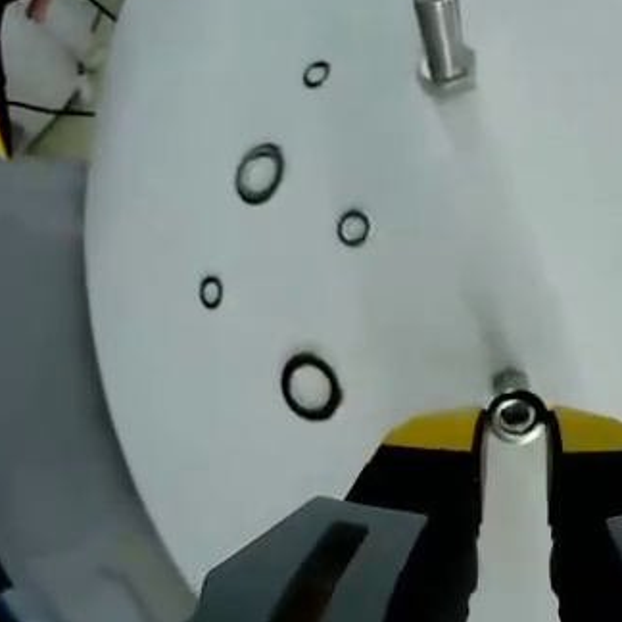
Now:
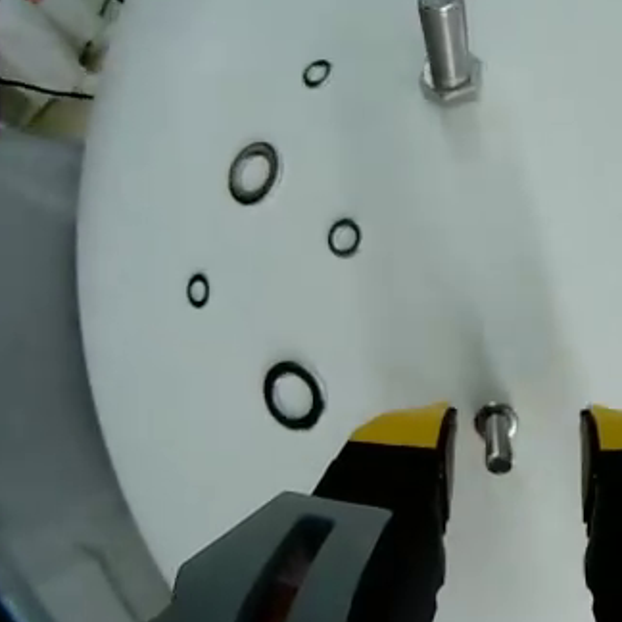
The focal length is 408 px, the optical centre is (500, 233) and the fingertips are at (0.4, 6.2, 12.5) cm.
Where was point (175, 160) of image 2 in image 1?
[182, 167]
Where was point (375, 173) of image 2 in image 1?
[378, 166]
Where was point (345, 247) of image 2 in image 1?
[355, 237]
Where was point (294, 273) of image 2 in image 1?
[305, 267]
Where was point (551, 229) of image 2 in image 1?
[551, 211]
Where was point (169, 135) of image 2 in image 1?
[175, 143]
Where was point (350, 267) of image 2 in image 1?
[359, 257]
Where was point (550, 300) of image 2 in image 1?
[553, 282]
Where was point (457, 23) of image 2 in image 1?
[452, 17]
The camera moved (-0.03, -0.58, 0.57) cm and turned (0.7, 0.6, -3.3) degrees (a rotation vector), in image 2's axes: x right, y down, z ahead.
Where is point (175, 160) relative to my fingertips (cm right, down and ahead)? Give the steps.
In image 1: (182, 167)
Lens distortion: too large to triangulate
Depth ≈ 19.1 cm
Right of the camera ≈ -20.2 cm
Down from the camera ≈ -4.5 cm
Offset = (right, down, depth) − fingertips = (-20.2, -4.5, 19.1) − (0.4, 6.2, 12.5) = (-20.6, -10.7, 6.6) cm
Between the fingers? no
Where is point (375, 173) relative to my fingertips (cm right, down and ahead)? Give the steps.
In image 1: (378, 166)
Lens distortion: small
Corrected for the turn = (378, 166) rotated by (-0.7, -0.6, 3.3) degrees = (378, 164)
Disparity in y = 164 − 173 = -9 px, too small to triangulate
Depth ≈ 19.3 cm
Right of the camera ≈ -6.2 cm
Down from the camera ≈ -2.9 cm
Offset = (right, down, depth) − fingertips = (-6.2, -2.9, 19.3) − (0.4, 6.2, 12.5) = (-6.6, -9.1, 6.8) cm
Between the fingers? no
